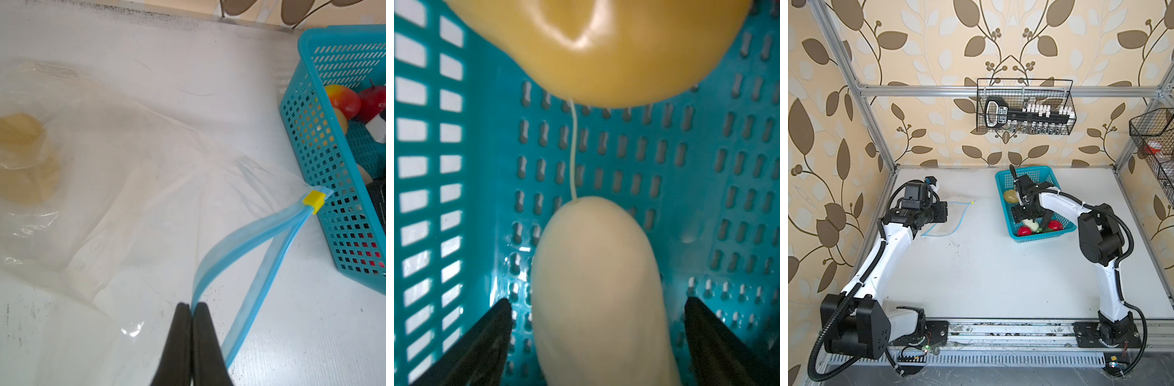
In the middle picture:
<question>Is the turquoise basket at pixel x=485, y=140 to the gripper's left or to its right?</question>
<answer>left</answer>
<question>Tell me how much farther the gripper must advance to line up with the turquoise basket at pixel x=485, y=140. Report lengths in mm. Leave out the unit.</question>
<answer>32</answer>
